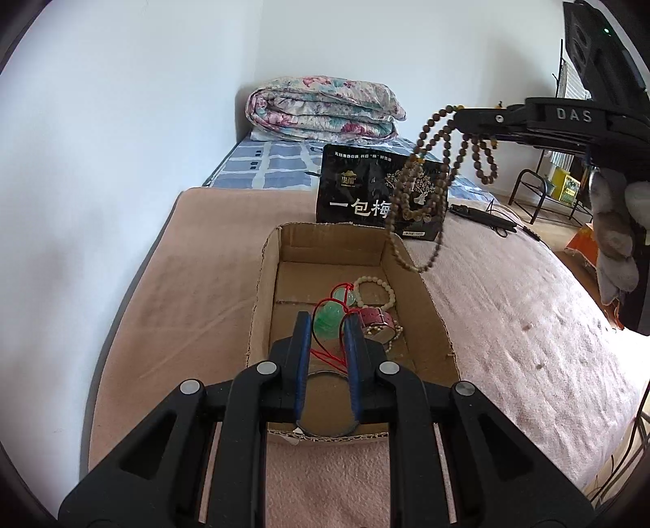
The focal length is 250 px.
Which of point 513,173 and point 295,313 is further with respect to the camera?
point 513,173

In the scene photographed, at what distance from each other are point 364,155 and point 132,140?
375 millimetres

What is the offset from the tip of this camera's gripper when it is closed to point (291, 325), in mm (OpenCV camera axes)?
(-38, 43, 143)

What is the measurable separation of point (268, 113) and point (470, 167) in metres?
1.682

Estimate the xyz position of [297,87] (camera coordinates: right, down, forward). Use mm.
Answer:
(-118, -708, 879)

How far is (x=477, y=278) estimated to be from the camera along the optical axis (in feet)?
1.251

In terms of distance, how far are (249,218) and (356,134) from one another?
850mm

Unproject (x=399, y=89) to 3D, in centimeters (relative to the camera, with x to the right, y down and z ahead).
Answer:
(48.2, -110.1, 134.0)

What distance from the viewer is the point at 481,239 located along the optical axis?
0.496 m

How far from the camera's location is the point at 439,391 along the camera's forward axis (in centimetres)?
6.7

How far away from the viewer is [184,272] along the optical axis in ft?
1.047

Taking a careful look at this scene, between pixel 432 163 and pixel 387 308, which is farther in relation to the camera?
pixel 432 163

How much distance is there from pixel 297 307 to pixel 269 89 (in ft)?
3.156

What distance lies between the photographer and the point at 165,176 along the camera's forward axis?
0.394 metres

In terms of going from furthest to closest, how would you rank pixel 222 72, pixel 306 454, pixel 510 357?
pixel 222 72
pixel 510 357
pixel 306 454

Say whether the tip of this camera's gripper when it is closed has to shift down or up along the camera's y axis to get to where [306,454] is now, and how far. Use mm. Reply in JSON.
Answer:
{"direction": "down", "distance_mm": 136}

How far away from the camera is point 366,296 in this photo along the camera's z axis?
1.044 feet

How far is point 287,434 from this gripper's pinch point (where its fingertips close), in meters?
0.084

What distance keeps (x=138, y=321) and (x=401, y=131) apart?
5.803ft

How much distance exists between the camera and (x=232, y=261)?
351 millimetres

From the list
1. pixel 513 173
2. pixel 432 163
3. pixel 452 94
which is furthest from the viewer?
pixel 513 173

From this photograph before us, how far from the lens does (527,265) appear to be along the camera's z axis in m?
0.433

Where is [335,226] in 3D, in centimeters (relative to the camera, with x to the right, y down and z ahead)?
(1.3, -4.1, 34.2)

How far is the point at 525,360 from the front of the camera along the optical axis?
24.6cm

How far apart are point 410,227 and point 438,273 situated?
0.335ft

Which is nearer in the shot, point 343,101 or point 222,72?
point 222,72

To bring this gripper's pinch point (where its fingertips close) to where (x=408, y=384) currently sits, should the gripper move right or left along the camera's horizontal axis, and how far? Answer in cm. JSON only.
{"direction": "right", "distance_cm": 2.5}
